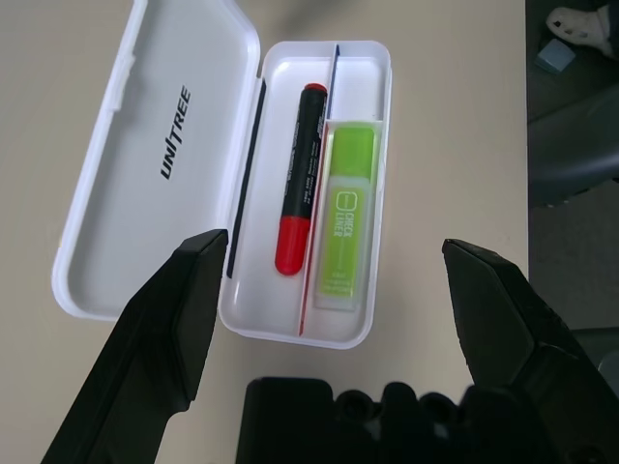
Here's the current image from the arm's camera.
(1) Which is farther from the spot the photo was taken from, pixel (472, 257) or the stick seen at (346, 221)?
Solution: the stick seen at (346, 221)
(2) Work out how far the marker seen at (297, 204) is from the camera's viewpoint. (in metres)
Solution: approx. 0.225 m
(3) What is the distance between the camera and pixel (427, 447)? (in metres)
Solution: approx. 0.055 m
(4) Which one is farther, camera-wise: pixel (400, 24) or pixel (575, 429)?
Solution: pixel (400, 24)
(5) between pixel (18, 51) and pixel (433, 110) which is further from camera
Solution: pixel (18, 51)
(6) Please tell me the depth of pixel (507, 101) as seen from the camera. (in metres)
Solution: approx. 0.240 m
